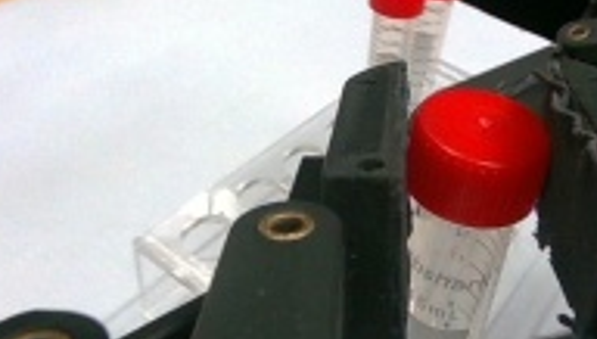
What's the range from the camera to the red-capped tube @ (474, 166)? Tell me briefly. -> The range from the camera to the red-capped tube @ (474, 166) is 3.5 in.
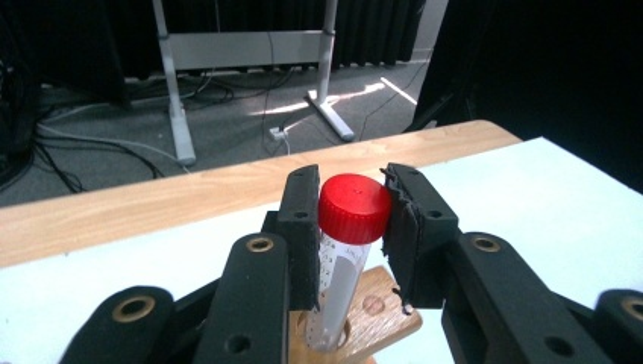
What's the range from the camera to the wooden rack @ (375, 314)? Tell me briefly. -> The range from the camera to the wooden rack @ (375, 314) is 6.0 in.
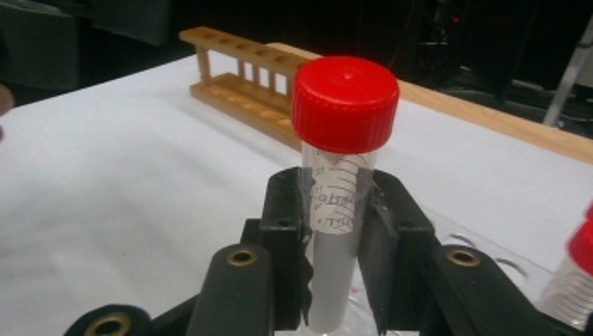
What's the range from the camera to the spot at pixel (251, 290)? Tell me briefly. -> The range from the camera to the spot at pixel (251, 290) is 2.4 in.
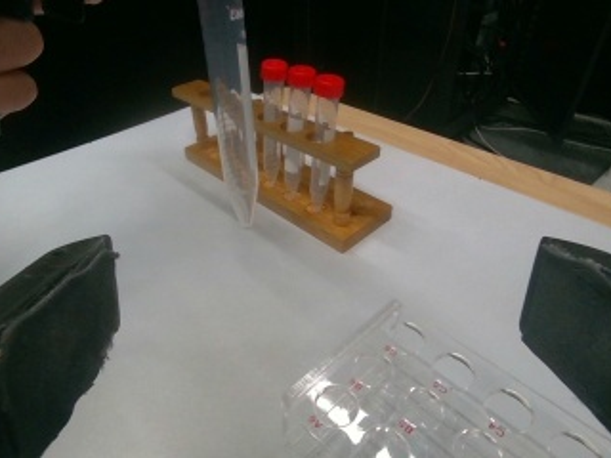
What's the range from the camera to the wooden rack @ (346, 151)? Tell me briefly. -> The range from the camera to the wooden rack @ (346, 151) is 12.2 in.
